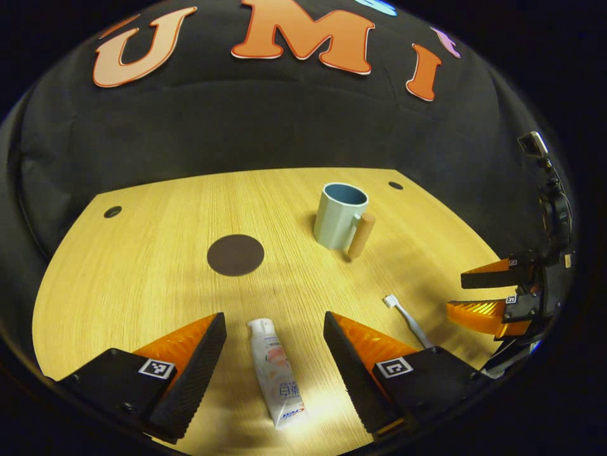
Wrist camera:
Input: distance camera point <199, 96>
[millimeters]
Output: 300 millimeters
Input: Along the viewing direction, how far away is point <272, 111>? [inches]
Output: 15.2 inches
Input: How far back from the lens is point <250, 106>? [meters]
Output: 0.362 meters
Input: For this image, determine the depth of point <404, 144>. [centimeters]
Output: 53.2 centimeters
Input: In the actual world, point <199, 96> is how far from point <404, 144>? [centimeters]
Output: 59.3 centimeters
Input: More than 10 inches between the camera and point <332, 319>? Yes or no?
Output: no
